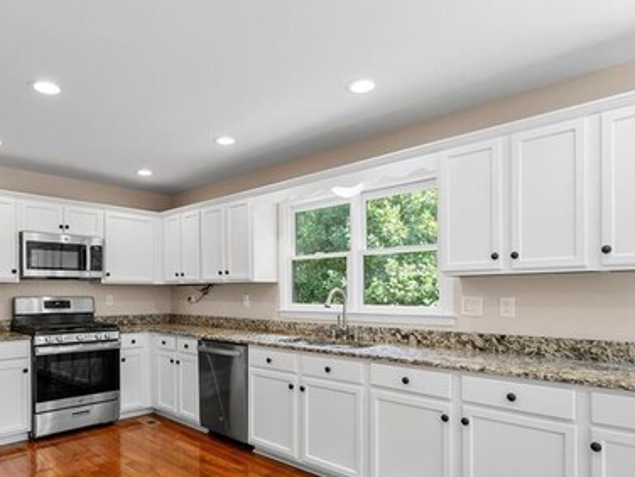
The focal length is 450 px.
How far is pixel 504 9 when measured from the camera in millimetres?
2219

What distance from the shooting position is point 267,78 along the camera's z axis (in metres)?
2.74

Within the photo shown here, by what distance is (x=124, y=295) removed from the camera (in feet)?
16.2

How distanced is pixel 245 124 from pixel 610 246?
2390 millimetres

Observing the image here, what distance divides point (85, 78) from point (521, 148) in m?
2.49

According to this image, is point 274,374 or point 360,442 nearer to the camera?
point 360,442

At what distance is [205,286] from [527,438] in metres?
3.61

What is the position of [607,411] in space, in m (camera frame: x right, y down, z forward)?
(1.24, 0.77, 2.09)

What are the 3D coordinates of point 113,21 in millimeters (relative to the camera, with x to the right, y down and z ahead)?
(-943, -981, 2061)

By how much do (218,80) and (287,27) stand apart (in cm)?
66

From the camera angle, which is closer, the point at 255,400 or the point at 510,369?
the point at 510,369

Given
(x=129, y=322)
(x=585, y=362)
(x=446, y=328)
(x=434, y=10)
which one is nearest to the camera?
(x=434, y=10)

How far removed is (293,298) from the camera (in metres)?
4.23

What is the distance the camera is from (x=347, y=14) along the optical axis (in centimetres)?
216

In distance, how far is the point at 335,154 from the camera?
4.06 m

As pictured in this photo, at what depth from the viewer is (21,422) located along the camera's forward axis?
3.44 metres

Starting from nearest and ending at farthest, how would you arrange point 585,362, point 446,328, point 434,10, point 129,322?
1. point 434,10
2. point 585,362
3. point 446,328
4. point 129,322

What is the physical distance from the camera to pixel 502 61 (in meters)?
2.70

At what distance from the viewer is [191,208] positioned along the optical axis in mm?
4681

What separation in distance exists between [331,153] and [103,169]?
231 cm

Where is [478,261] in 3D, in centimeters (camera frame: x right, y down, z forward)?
(91, 15, 278)

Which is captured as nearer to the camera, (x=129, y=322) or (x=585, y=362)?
(x=585, y=362)

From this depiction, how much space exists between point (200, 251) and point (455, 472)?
3.12 meters
